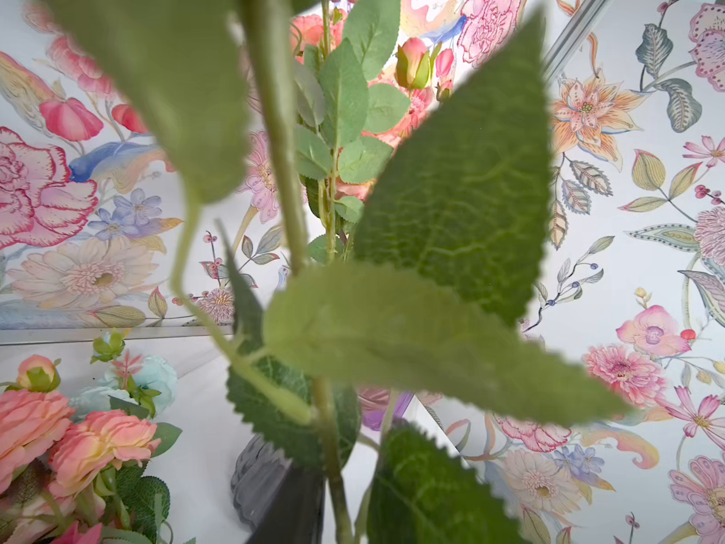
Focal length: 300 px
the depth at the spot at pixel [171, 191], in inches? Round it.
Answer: ~15 in.
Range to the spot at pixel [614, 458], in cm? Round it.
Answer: ~58 cm.
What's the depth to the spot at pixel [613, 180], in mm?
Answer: ~626 mm.
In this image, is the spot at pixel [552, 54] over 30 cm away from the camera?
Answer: Yep.
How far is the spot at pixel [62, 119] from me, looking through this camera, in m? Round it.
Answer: ~0.29 m.
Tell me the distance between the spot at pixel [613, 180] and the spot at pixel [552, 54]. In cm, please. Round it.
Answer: ~31 cm.
